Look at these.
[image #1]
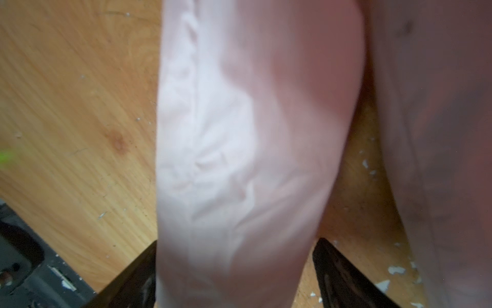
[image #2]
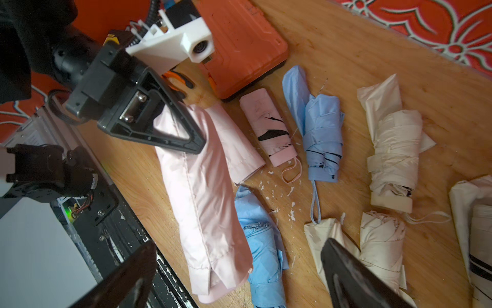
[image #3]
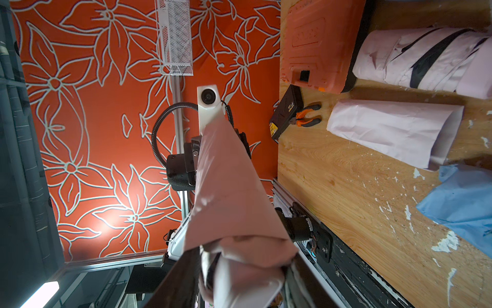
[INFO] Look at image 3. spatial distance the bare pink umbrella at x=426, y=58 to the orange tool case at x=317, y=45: 21 centimeters
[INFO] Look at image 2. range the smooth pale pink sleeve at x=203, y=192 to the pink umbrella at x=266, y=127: 23 centimeters
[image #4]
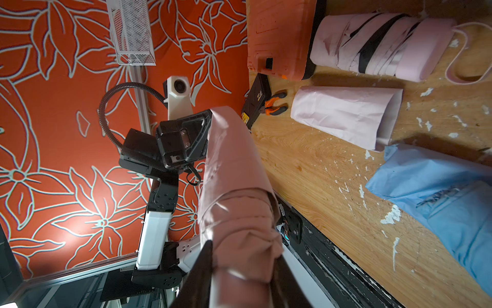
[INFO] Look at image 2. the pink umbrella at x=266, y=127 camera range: 36 centimeters
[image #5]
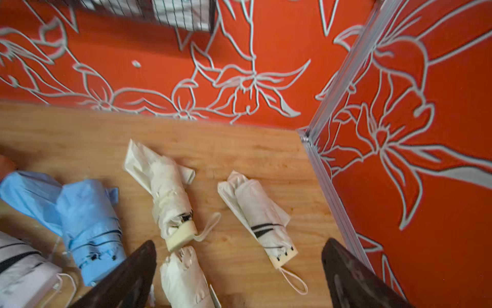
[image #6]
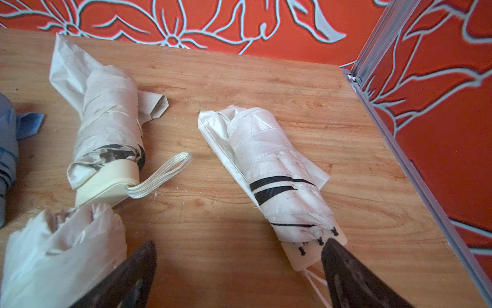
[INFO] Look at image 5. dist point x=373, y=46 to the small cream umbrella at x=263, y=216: 46 centimeters
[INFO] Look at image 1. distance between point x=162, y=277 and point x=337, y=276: 8 centimeters
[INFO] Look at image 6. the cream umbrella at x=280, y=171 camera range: 16 centimeters
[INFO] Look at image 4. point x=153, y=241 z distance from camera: 41 centimeters
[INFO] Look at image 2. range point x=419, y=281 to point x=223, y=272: 36 centimeters
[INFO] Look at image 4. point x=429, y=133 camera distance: 20 centimeters
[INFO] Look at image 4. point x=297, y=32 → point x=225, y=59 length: 46 centimeters
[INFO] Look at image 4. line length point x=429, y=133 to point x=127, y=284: 30 centimeters
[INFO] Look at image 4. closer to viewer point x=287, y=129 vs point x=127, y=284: point x=127, y=284
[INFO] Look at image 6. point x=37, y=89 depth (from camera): 27 centimeters
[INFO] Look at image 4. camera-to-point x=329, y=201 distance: 36 centimeters
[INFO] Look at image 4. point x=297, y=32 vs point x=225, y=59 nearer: point x=297, y=32
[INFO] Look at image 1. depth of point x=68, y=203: 13 centimeters
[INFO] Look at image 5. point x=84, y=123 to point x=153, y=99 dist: 19 centimeters
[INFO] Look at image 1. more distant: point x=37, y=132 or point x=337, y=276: point x=37, y=132
